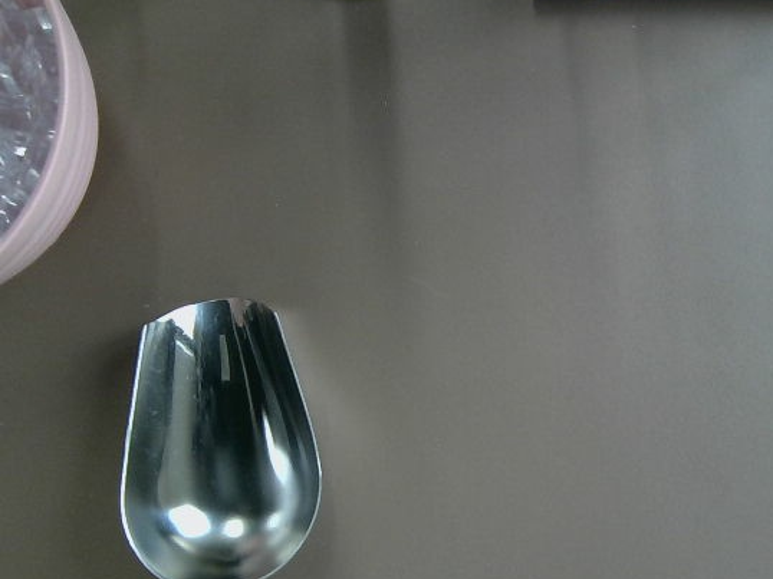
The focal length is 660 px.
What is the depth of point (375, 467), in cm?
36.6
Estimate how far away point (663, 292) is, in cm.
37.6
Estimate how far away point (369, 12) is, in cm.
37.0
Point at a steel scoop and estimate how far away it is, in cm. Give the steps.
Location: (217, 448)
Edge pixels: (121, 488), (321, 488)
Size in the image = 321 - 121 = 200 px
Actual size ≈ 9.7 cm
Depth = focal length · actual size / size in the image = 660 · 9.7 / 200 = 32.0 cm
